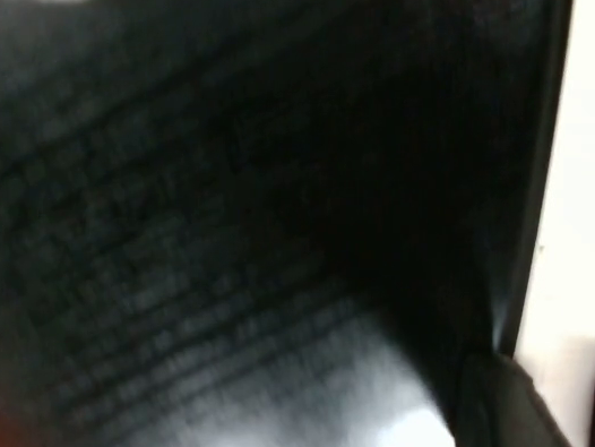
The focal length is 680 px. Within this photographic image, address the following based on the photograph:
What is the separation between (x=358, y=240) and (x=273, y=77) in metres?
0.034

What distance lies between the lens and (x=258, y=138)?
12.4cm

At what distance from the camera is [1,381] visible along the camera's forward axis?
0.139 m

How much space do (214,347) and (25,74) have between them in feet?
0.203

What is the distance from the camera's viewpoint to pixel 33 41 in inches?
4.74

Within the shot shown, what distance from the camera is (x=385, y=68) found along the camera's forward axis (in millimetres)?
120

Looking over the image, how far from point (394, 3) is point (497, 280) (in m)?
0.053

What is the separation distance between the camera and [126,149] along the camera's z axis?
0.125m

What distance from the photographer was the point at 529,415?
89 mm

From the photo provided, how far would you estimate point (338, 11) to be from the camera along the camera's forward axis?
11.8 cm

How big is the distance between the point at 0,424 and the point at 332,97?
0.312 feet

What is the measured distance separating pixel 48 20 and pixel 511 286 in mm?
95

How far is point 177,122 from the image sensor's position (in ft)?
0.405

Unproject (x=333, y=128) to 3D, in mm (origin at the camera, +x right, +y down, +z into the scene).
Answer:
(6, -17, 123)

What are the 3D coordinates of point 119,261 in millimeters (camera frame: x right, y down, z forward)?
(-34, 7, 131)

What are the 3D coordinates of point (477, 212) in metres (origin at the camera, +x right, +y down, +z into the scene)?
(0.032, -0.002, 0.122)

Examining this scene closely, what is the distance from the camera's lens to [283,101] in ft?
0.401

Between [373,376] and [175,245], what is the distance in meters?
0.047
